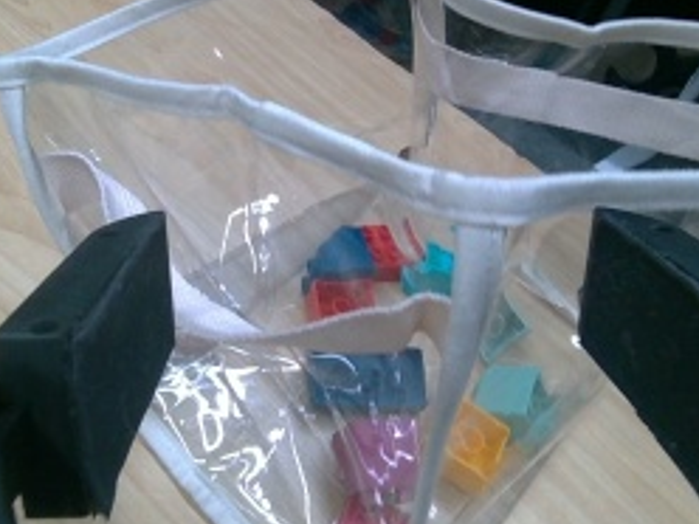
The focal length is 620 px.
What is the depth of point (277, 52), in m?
0.520
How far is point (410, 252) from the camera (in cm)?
37.2
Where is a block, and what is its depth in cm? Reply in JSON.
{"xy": [362, 381], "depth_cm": 31.5}
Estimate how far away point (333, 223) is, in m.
0.387
